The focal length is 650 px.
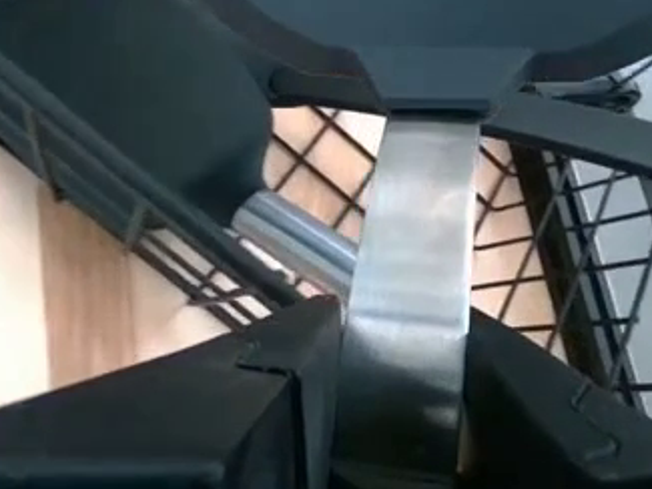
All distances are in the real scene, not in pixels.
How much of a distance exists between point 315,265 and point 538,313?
15.7 centimetres

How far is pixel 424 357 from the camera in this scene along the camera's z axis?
0.088 m

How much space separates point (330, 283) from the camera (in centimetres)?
19.4

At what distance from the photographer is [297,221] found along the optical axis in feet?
0.653

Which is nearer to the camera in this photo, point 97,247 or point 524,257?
point 97,247

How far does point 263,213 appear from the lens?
0.201m

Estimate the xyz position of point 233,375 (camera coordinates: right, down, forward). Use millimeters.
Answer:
(-9, 13, 65)

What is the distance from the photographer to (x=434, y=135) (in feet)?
0.331

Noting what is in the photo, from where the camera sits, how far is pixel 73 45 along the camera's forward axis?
221 mm

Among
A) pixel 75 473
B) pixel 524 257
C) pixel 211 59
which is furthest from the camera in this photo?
pixel 524 257

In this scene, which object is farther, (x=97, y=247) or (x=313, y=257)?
(x=97, y=247)

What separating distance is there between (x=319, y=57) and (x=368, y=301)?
0.143 feet

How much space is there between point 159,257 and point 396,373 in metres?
0.165

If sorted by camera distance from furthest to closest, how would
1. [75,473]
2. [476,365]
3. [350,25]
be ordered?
1. [350,25]
2. [476,365]
3. [75,473]

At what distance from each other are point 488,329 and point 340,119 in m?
0.210

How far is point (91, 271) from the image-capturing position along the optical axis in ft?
0.737

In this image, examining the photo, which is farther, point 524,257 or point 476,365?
point 524,257

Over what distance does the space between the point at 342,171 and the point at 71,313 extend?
125mm

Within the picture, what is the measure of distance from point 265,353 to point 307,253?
0.121m

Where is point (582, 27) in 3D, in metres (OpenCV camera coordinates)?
(0.040, -0.034, 0.099)

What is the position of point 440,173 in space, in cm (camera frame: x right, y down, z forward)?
(1.7, -1.1, 9.8)

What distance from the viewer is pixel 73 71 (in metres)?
0.214

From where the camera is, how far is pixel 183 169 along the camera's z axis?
0.667 feet
